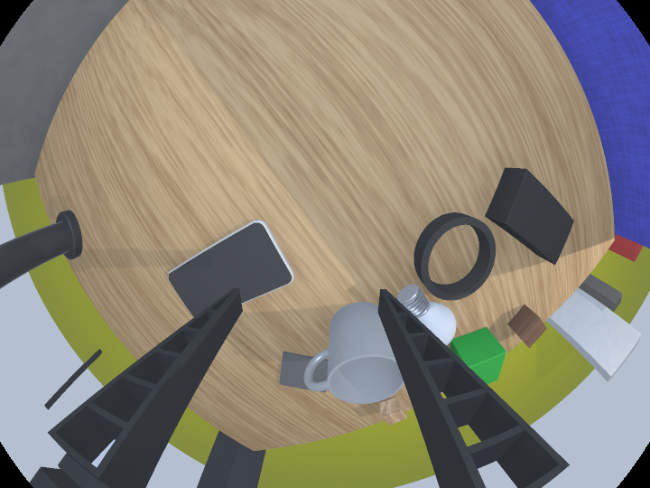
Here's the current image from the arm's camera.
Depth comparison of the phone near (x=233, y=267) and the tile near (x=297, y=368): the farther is the tile.
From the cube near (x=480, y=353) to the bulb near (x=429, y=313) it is 11.1 cm.
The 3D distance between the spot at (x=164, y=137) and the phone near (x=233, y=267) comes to 17.3 cm.
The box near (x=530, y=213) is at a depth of 17.8 cm.
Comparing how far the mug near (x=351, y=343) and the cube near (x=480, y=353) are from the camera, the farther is the cube.
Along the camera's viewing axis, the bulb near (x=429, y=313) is 21.3 cm out.
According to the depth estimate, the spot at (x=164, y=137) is 21.0 cm from the camera.
